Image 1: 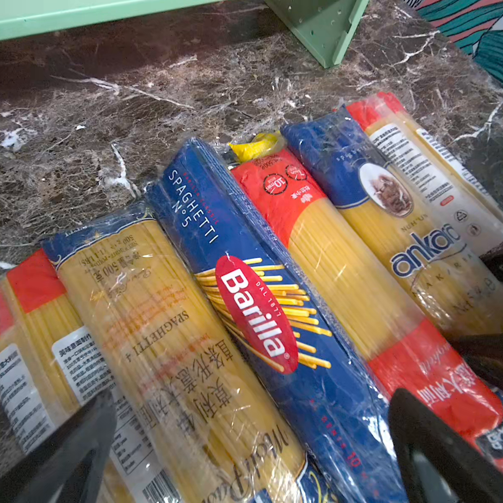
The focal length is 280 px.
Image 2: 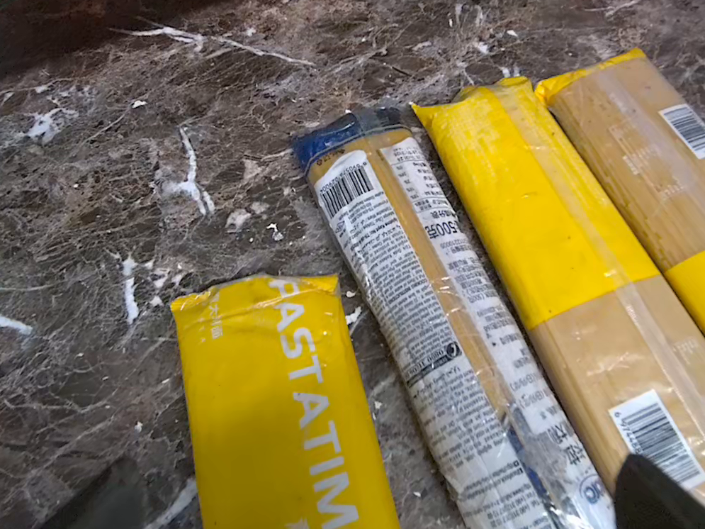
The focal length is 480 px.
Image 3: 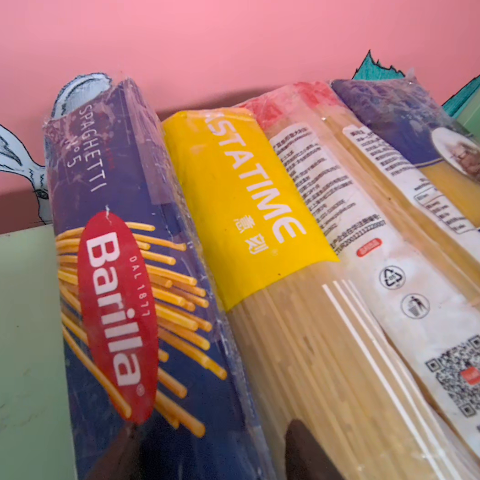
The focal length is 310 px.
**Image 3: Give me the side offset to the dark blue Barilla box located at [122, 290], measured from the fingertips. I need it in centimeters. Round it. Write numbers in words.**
Left three centimetres

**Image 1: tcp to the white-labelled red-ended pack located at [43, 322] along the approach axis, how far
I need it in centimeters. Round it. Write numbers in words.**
Nine centimetres

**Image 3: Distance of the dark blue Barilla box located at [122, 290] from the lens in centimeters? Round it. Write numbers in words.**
Twelve centimetres

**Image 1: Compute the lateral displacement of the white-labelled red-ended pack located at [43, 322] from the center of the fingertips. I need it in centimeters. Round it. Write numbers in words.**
Left fourteen centimetres

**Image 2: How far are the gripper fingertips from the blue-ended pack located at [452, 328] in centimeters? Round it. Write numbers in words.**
Fourteen centimetres

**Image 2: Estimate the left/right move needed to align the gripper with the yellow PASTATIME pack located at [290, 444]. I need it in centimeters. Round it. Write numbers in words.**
Left four centimetres

